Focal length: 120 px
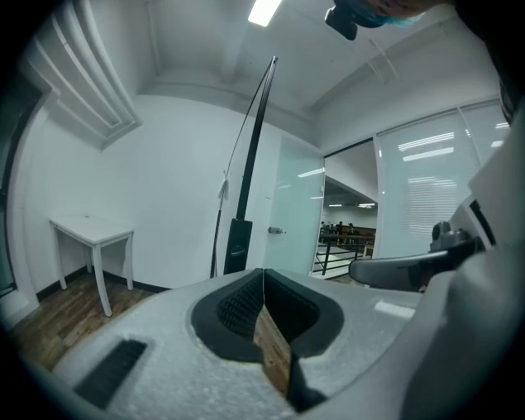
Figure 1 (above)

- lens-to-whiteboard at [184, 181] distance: 1.28 m
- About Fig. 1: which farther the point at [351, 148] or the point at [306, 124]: the point at [306, 124]
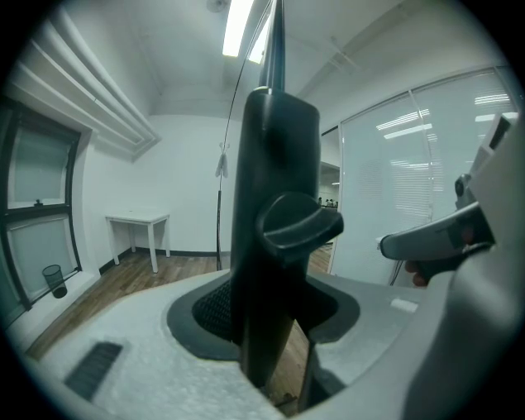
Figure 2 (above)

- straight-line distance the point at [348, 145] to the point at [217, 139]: 2.12 m
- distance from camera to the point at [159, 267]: 1.49 m
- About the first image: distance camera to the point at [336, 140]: 1.81 m
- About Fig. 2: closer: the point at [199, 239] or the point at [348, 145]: the point at [348, 145]
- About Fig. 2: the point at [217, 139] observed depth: 1.97 m
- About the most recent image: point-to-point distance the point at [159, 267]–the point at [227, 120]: 2.74 m
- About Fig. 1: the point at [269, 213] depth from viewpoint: 1.60 m
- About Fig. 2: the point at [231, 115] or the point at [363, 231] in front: the point at [363, 231]
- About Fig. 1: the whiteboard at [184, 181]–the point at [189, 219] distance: 0.44 m
